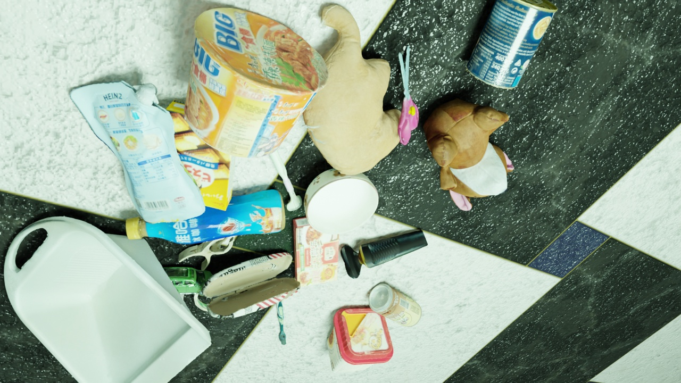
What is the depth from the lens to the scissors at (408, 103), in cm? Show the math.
Opposite edges: (408, 46), (407, 143)
Actual size parallel to the image plane: about 13.1 cm
Apparent size = sqrt((408 - 407)^2 + (143 - 46)^2) = 97 px
Focal length: about 490 px
Depth = focal length * actual size / apparent size = 490 * 13.1 / 97 = 66.2 cm
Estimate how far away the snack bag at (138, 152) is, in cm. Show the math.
Opposite edges: (107, 82), (187, 219)
Actual size parallel to the image plane: about 19.7 cm
Apparent size = sqrt((187 - 107)^2 + (219 - 82)^2) = 159 px
Depth = focal length * actual size / apparent size = 490 * 19.7 / 159 = 60.7 cm
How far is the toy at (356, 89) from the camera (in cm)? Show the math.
Opposite edges: (325, 5), (362, 173)
Actual size parallel to the image plane: about 22.3 cm
Apparent size = sqrt((362 - 325)^2 + (173 - 5)^2) = 172 px
Depth = focal length * actual size / apparent size = 490 * 22.3 / 172 = 63.5 cm
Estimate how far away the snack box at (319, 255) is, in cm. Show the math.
Opposite edges: (304, 217), (304, 286)
Actual size parallel to the image plane: about 11.9 cm
Apparent size = 286 - 217 = 69 px
Depth = focal length * actual size / apparent size = 490 * 11.9 / 69 = 84.5 cm
